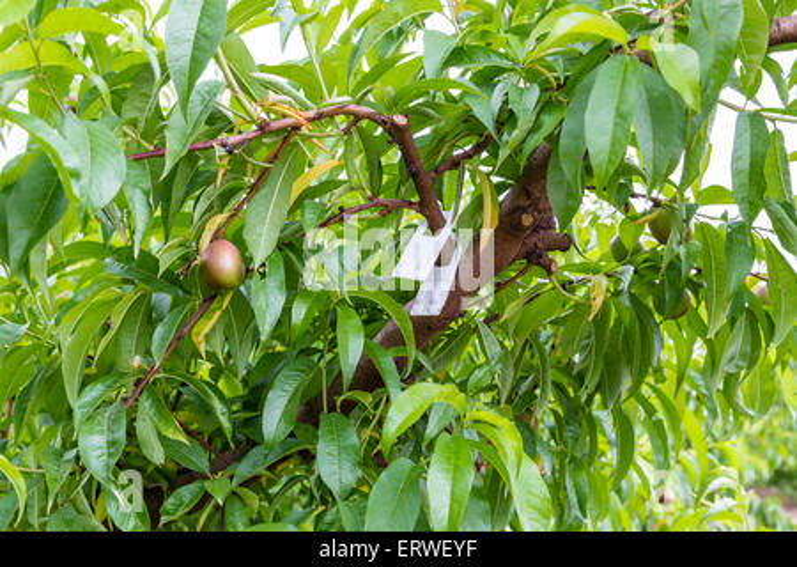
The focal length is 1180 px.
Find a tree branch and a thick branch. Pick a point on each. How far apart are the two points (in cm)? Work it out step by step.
Tree branch: pixel (372, 206), depth ≈ 117.5 cm
Thick branch: pixel (505, 247), depth ≈ 123.4 cm
Difference in the image plane ≈ 14.3 cm
Depth difference = 123.4 − 117.5 = 5.9 cm
Total distance = √(difference in the image plane² + depth difference²) = √(14.3² + 5.9²) = 15.5 cm
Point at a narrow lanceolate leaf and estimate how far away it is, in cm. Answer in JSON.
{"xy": [611, 114], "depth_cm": 96.1}
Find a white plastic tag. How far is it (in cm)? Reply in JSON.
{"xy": [436, 287], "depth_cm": 121.2}
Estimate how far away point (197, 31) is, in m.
0.907
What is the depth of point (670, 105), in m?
0.999
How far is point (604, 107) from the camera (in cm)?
96.1
